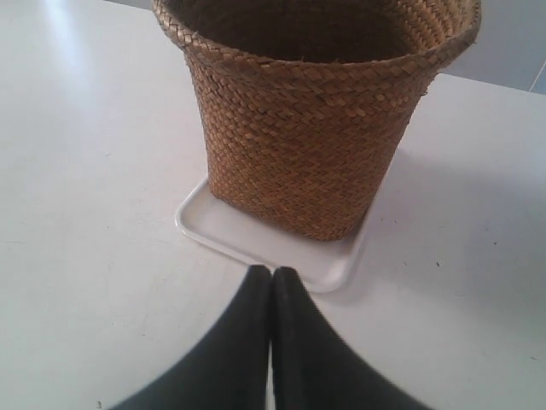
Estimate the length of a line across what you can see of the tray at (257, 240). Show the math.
True size ≈ 19.8 cm
Edges: (175, 223), (361, 251)
Size in pixels = √((361 − 175)² + (251 − 223)²) = 188 px
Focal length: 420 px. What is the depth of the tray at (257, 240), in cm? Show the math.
Depth = focal length × true size ÷ size in pixels = 420 × 19.8 ÷ 188 = 44.2 cm
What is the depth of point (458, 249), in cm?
44.2
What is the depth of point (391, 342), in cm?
36.9
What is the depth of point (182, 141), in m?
0.554
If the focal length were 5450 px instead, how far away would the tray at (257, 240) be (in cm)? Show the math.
Depth = focal length × true size ÷ size in pixels = 5450 × 19.8 ÷ 188 = 574.0 cm
